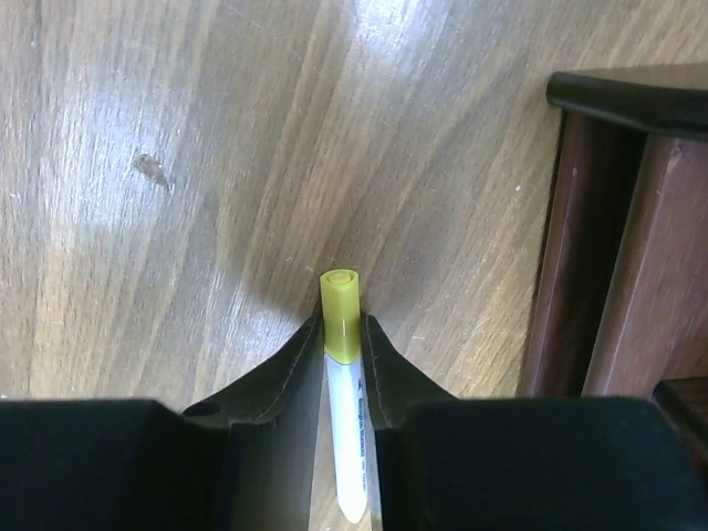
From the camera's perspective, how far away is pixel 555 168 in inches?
5.26

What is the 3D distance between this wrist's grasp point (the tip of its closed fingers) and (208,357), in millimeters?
49

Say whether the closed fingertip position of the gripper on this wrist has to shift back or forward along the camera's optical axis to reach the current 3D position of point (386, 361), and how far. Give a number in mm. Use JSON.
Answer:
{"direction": "back", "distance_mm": 49}

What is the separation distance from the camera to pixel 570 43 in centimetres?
11.7

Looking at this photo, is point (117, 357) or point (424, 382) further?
point (117, 357)

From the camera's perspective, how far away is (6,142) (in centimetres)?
11.4

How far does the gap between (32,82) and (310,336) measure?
0.096 metres

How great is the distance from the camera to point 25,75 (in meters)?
0.107

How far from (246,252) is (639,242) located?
0.107 meters

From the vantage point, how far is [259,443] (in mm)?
60

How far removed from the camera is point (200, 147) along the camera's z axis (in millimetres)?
120

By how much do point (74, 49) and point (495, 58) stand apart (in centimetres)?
10.8

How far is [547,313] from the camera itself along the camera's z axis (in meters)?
0.146

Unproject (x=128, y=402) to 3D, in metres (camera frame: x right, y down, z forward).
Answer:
(-0.019, 0.011, 0.035)

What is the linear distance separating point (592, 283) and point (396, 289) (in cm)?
6.1

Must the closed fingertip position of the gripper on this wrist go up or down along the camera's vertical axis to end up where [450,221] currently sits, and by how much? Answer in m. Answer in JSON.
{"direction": "up", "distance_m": 0.034}

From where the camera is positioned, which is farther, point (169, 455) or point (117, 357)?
point (117, 357)

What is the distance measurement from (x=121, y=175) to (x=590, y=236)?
0.445ft

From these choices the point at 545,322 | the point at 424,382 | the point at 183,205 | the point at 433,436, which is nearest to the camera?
the point at 433,436

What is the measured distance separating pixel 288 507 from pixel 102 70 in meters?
0.112

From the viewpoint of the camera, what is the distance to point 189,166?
0.122 meters

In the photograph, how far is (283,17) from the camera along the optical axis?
0.107m

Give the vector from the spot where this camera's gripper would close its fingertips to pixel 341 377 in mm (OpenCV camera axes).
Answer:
(1, 19, 2)

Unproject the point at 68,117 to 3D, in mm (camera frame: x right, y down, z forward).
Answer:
(-76, -39, 113)

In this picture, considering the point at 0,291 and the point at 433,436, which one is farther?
the point at 0,291

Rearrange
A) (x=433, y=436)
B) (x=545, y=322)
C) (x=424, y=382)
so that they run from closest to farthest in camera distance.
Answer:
(x=433, y=436), (x=424, y=382), (x=545, y=322)

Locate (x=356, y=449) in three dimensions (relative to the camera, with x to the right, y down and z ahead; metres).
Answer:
(0.000, 0.070, 0.168)
